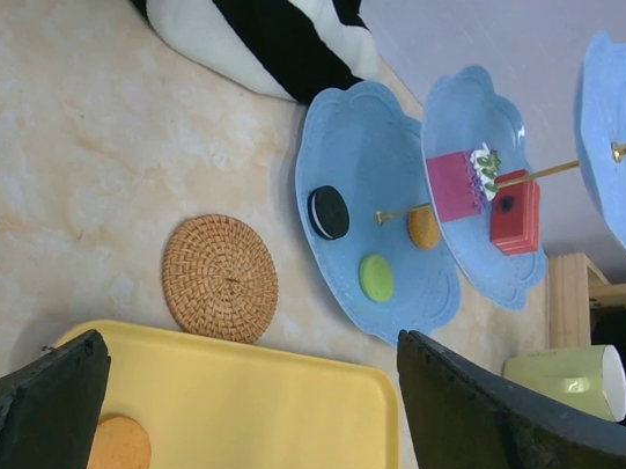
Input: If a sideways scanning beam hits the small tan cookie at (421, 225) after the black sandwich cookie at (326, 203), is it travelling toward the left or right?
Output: right
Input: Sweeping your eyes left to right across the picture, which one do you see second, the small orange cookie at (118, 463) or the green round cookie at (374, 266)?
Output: the green round cookie
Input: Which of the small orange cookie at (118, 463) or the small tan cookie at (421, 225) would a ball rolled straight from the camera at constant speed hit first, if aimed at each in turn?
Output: the small orange cookie
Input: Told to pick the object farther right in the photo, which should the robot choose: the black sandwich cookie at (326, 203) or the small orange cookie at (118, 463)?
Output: the black sandwich cookie
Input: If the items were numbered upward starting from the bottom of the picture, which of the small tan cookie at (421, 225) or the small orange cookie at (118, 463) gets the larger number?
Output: the small tan cookie
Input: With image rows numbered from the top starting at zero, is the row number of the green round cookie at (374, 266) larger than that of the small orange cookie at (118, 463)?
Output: no
